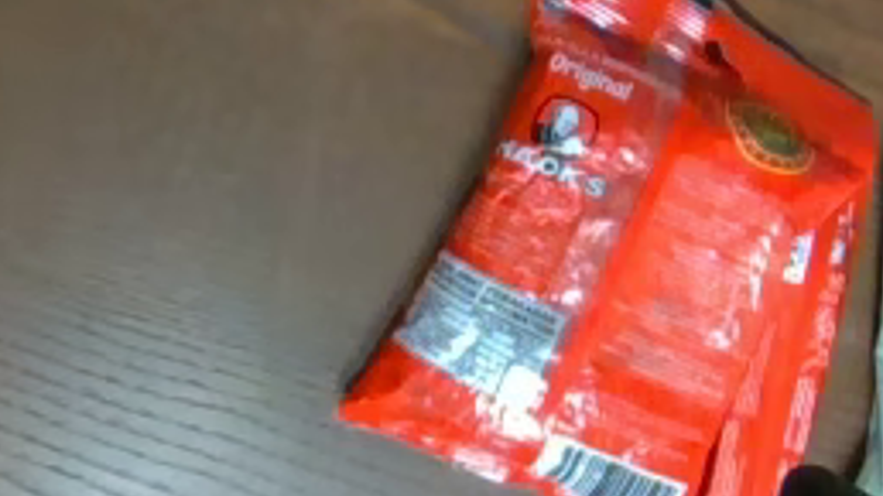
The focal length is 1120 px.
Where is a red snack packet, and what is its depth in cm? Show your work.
Position in the image: (686, 148)
Edges: (504, 482), (733, 19)
Size in the image = √((733 - 504)² + (482 - 19)²) = 517 px
True size ≈ 15.4 cm
Depth = focal length · true size / size in the image = 1120 · 15.4 / 517 = 33.4 cm
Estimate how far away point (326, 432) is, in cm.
34.8
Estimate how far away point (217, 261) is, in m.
0.349
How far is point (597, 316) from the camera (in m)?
0.313
